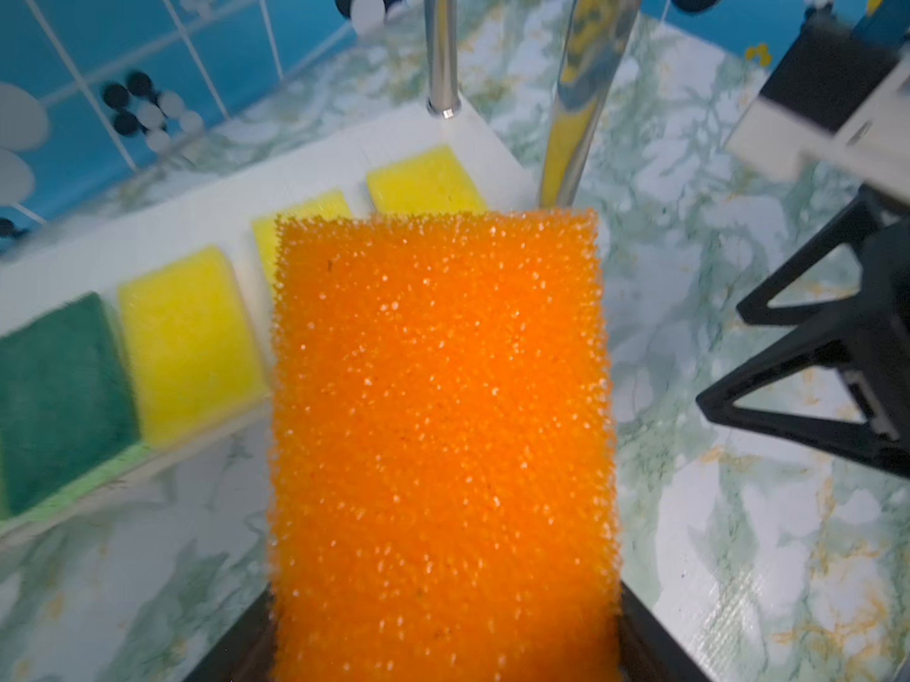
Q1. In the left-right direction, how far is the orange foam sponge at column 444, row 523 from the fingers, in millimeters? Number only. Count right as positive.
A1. 1

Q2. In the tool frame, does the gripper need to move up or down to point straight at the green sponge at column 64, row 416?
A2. down

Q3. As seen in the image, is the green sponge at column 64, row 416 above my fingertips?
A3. yes

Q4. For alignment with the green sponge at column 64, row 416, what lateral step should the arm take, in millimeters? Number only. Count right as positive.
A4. -215

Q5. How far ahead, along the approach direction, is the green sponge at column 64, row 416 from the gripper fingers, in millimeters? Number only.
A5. 140

